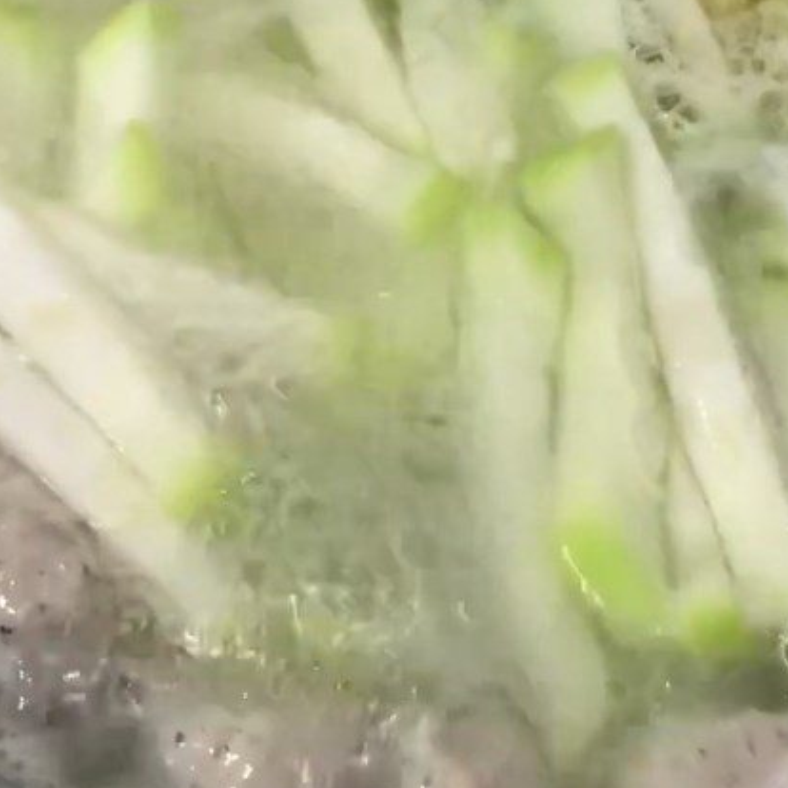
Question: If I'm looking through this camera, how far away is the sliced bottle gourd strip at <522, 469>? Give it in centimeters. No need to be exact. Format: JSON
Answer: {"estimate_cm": 43}

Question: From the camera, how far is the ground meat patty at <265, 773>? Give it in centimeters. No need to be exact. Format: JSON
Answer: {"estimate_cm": 41}

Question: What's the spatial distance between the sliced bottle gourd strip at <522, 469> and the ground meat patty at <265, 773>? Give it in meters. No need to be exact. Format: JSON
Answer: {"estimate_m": 0.06}

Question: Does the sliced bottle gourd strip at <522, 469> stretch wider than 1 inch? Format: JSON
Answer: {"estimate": false}

